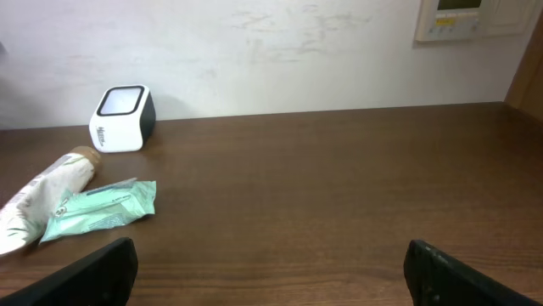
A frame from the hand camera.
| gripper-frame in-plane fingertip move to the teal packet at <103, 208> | 20.0 centimeters left; 12.6 centimeters down |
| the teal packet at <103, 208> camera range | 32.7 centimeters |
